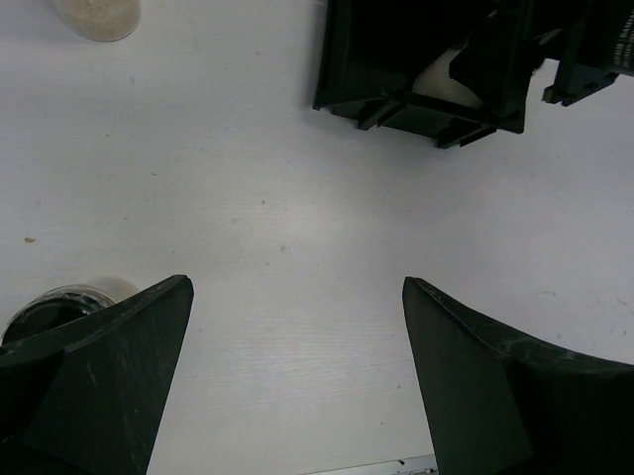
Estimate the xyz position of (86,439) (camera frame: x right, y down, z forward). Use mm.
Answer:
(-48, 43, 82)

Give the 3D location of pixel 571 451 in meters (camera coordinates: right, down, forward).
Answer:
(0.040, 0.032, 0.058)

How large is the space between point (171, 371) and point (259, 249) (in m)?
0.22

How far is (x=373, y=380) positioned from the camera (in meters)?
0.37

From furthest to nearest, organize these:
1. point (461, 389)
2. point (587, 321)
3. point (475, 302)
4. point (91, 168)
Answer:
point (587, 321) → point (475, 302) → point (91, 168) → point (461, 389)

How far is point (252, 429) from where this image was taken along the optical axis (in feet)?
1.10

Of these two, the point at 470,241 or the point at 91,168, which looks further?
the point at 470,241

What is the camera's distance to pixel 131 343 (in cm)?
10.2

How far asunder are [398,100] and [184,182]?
190 millimetres

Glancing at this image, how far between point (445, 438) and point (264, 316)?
0.831ft

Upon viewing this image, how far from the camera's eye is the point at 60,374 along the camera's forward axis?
0.07 m

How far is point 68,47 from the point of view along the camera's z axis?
314 millimetres

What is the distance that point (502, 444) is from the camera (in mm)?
74

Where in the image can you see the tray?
(357, 79)

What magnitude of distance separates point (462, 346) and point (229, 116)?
30.8cm

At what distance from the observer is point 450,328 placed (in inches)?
3.95

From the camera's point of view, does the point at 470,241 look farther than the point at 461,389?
Yes

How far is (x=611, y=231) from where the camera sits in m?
0.46
